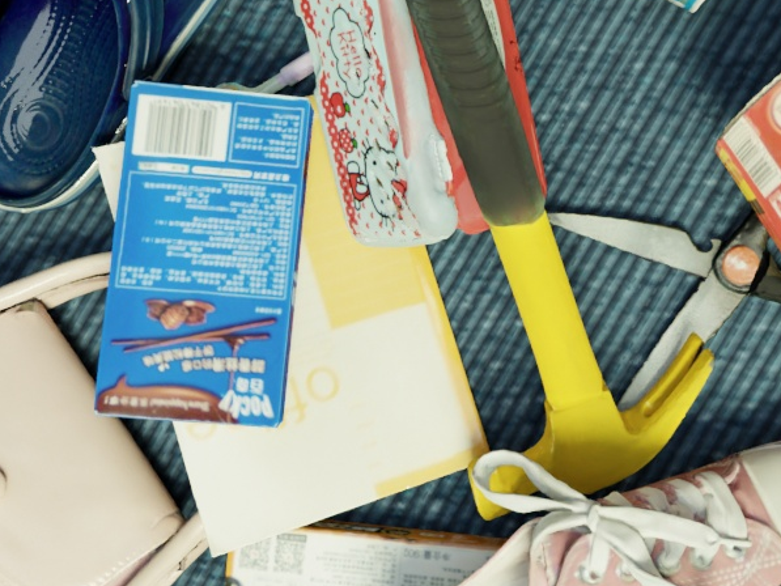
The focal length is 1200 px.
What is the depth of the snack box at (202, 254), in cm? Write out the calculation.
Endpoints: (222, 90), (186, 420)
True size ≈ 15.7 cm
Size in pixels = sqrt((222 - 186)^2 + (420 - 90)^2) = 332 px
Depth = focal length * true size / size in pixels = 1200 * 15.7 / 332 = 56.7 cm
